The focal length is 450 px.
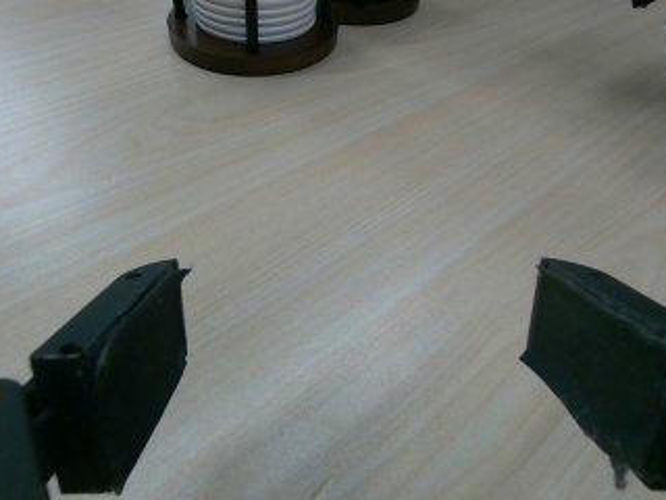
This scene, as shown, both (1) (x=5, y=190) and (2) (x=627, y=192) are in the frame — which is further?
(2) (x=627, y=192)

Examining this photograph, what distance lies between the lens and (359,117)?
0.782 ft

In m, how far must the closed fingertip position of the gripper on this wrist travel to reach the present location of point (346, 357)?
0.042

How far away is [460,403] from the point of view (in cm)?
13.8

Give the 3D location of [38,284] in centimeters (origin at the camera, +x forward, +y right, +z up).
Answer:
(15.6, -10.4, -1.2)

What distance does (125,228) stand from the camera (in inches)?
6.94

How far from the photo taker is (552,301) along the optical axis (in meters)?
0.086

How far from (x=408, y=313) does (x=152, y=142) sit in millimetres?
145

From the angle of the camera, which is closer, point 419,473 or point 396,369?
point 419,473

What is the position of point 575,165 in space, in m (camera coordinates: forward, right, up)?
(0.223, 0.119, 0.041)

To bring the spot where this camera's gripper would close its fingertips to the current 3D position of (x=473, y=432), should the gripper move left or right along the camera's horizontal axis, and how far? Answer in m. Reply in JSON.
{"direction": "right", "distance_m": 0.034}

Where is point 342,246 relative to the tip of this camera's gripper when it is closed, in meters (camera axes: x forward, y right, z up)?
(0.064, -0.003, 0.009)

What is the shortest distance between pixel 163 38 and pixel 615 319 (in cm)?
30.1

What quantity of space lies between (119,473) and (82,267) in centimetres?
11.3

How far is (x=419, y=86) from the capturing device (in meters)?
0.264

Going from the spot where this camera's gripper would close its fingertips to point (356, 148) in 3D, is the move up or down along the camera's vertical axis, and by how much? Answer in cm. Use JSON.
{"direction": "up", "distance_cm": 5.7}

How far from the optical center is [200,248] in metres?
0.172

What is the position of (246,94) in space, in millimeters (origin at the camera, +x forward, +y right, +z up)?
(247, -47, 85)

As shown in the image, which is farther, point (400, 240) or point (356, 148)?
point (356, 148)

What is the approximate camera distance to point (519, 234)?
189mm

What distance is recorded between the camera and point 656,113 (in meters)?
0.260

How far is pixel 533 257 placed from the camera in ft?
0.593

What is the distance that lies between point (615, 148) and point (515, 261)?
4.26 inches

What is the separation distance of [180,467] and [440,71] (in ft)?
0.833

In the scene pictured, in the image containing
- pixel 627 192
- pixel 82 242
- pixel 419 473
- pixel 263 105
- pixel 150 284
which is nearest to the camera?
pixel 150 284

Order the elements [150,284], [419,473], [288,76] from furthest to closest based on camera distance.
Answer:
[288,76], [419,473], [150,284]
